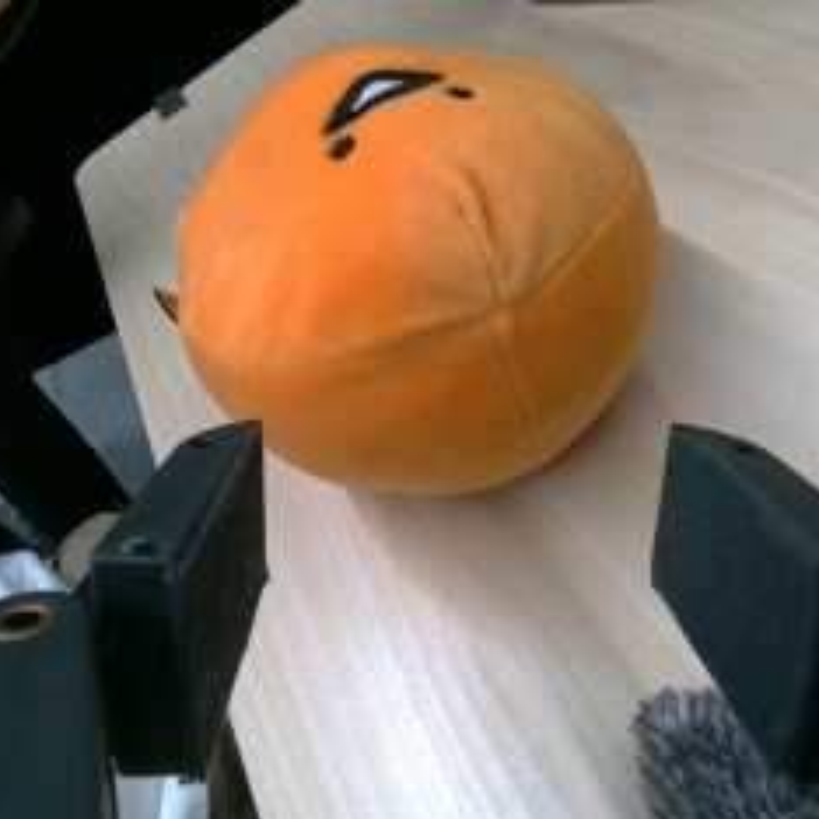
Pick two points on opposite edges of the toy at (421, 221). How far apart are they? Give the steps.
Actual size ~ 9.9 cm
Edge pixels: (388, 492), (443, 51)
Size in pixels = sqrt((443 - 388)**2 + (492 - 51)**2) = 444 px
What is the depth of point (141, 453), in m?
1.480
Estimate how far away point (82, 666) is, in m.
0.062
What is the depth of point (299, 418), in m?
0.165
